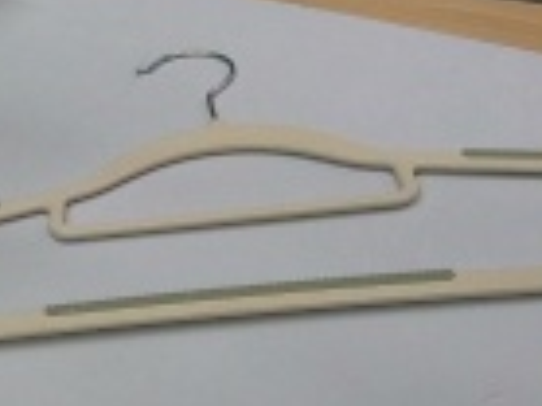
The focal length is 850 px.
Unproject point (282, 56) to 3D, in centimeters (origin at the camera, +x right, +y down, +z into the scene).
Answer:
(0.5, -7.9, 46.2)

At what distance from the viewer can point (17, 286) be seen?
324 mm

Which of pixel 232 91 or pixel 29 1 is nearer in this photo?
pixel 232 91

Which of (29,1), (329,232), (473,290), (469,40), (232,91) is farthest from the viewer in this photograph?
(29,1)

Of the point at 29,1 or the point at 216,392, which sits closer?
the point at 216,392

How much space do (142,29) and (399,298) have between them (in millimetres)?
256

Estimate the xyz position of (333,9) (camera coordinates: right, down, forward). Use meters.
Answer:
(0.037, -0.122, 0.549)

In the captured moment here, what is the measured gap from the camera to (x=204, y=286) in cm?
32.3

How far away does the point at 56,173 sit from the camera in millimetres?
384

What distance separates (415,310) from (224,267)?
0.071 meters

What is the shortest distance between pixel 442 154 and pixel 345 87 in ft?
0.239

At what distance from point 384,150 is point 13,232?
0.166 metres

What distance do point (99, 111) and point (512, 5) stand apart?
0.882 feet

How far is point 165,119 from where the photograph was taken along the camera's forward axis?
1.370ft

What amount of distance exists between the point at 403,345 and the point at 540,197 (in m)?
0.101

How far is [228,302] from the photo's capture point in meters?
0.314

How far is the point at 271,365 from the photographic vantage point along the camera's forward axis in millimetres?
292

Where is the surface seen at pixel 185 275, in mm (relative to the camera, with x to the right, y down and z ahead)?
(-34, 28, 329)

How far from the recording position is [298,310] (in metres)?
0.312

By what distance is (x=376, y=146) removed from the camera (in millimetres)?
392

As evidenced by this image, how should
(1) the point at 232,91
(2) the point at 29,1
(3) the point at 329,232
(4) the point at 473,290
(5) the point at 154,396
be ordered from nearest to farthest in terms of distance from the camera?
(5) the point at 154,396
(4) the point at 473,290
(3) the point at 329,232
(1) the point at 232,91
(2) the point at 29,1

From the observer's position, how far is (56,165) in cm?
38.8

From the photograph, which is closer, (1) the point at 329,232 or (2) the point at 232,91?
(1) the point at 329,232
